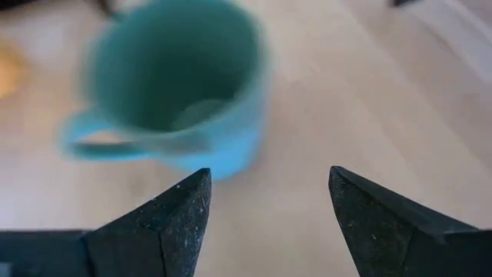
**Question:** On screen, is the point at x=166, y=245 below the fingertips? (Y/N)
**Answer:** Y.

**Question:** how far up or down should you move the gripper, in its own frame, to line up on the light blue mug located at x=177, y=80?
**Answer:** Up 3.1 cm.

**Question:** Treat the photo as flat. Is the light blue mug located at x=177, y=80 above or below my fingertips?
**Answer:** Above.

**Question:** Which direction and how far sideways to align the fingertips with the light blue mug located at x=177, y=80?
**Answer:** Left 6.1 cm.

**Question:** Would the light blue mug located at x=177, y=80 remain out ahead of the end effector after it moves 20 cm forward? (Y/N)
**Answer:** N.

